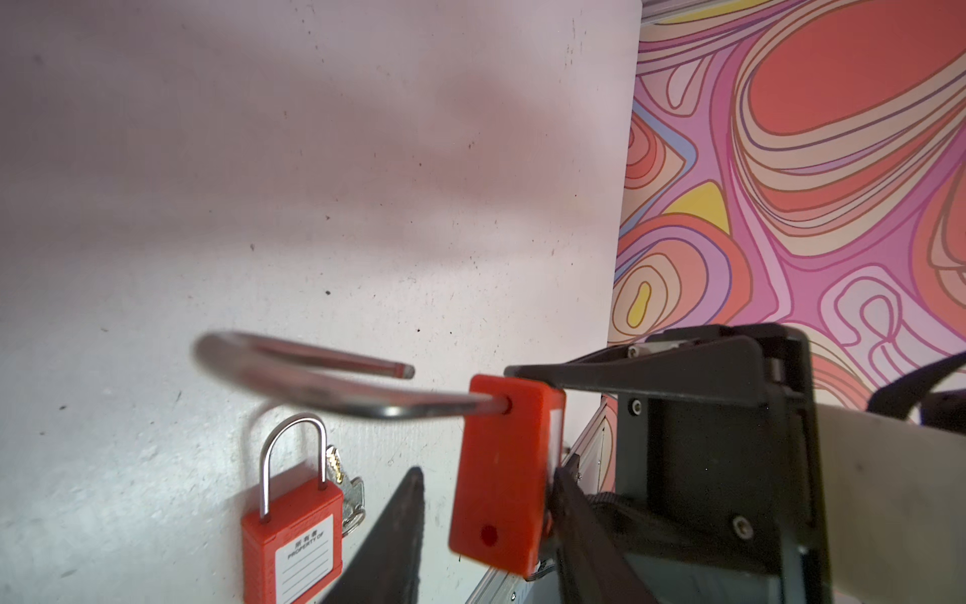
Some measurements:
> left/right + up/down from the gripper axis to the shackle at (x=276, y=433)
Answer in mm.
Left: 90 mm and down: 28 mm.
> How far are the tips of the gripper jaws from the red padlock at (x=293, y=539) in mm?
115 mm.
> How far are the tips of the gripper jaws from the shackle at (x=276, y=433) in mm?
105 mm.
